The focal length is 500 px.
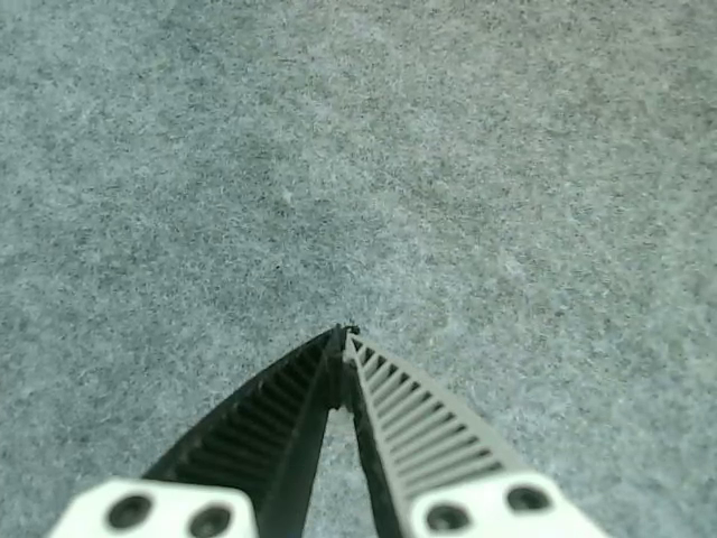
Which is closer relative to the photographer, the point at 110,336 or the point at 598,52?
the point at 110,336

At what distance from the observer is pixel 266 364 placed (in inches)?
6.97

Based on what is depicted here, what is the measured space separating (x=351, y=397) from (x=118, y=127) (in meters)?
0.152

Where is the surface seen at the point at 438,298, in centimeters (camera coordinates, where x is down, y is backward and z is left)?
(1.1, -18.4, -2.9)

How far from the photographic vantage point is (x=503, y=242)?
7.49 inches

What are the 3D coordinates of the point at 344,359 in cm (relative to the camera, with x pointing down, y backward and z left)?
(2.2, -12.2, 0.3)

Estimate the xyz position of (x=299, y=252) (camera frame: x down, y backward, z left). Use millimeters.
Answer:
(-6, -188, 22)

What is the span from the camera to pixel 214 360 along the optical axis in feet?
0.581

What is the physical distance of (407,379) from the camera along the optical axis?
108 mm

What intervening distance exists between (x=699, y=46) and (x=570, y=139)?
0.078 m

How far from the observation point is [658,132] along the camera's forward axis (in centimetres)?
20.5

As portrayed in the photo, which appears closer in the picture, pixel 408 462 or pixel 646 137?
pixel 408 462

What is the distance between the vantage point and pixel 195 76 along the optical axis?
0.209m

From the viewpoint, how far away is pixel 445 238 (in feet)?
0.625

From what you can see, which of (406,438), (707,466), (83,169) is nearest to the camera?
(406,438)

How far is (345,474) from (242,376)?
1.89 inches

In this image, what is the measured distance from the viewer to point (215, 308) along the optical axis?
0.598 feet

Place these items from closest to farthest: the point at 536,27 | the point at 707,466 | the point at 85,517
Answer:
the point at 85,517 → the point at 707,466 → the point at 536,27

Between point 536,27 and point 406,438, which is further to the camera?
point 536,27

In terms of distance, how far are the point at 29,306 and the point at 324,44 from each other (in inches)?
6.02

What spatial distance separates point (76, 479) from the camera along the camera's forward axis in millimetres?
165

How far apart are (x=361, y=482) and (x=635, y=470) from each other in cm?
9.1

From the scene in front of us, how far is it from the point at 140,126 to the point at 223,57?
1.75 inches
